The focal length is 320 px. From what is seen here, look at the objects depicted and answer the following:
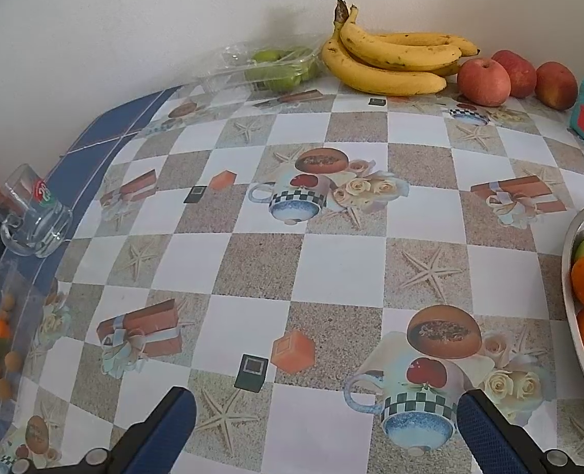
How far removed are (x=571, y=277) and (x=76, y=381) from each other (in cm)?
42.3

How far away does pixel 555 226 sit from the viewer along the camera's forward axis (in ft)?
0.716

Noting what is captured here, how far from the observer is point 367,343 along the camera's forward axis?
0.647ft

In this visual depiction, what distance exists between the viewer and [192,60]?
20.95 inches

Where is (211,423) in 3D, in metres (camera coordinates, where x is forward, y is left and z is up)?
(0.184, 0.059, -0.125)

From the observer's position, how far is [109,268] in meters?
0.297

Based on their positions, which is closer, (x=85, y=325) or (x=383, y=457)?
(x=383, y=457)

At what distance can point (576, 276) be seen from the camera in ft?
0.486

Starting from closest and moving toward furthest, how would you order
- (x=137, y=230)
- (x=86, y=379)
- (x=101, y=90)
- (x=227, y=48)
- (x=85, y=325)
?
(x=86, y=379)
(x=85, y=325)
(x=137, y=230)
(x=227, y=48)
(x=101, y=90)

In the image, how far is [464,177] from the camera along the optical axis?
27.0 cm

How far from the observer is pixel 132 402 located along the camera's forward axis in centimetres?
20.5

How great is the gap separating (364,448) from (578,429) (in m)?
0.161

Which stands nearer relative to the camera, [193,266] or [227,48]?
[193,266]

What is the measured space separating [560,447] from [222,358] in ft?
0.833

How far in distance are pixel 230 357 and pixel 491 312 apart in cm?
19.4

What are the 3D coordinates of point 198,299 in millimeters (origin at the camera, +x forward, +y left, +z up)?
(248, 77, -49)

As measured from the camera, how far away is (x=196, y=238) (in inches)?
11.42

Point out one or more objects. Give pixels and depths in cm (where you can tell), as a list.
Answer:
- patterned table (329, 264): 24.2 cm
- clear box (266, 63)
